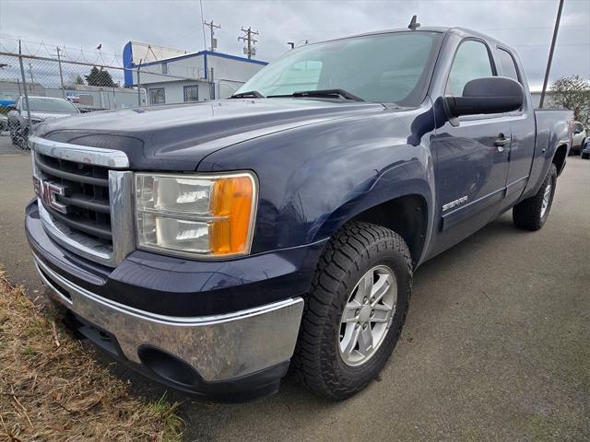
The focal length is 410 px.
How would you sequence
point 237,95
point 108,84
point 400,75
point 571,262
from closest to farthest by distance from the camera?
point 400,75 < point 237,95 < point 571,262 < point 108,84

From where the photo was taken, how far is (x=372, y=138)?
1787mm

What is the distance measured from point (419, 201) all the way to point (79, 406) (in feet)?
6.00

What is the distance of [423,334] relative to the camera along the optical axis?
8.13 feet

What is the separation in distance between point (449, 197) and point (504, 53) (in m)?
1.87

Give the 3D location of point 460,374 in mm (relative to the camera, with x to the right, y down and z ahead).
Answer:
(846, 785, 2105)

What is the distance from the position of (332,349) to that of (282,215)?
64 centimetres

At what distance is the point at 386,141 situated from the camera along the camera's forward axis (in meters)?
1.84

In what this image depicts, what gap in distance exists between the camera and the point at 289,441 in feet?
5.57

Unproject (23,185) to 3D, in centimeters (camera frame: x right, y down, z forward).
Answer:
(-429, -56, 651)

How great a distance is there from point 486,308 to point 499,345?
0.50 m

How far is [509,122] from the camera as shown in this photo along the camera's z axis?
10.0 feet

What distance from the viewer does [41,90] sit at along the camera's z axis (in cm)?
2234

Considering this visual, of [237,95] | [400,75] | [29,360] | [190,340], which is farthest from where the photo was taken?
[237,95]

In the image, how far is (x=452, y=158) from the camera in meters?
2.29

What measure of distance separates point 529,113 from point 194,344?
3443mm

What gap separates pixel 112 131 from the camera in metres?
1.52

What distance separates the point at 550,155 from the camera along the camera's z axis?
4125mm

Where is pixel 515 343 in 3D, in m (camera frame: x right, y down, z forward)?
(1.28, 0.71, 2.38)

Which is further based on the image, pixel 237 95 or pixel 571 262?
pixel 571 262

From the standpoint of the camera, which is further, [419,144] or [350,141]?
[419,144]

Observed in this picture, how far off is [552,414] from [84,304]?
2030mm

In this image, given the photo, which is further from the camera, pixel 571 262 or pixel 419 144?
pixel 571 262
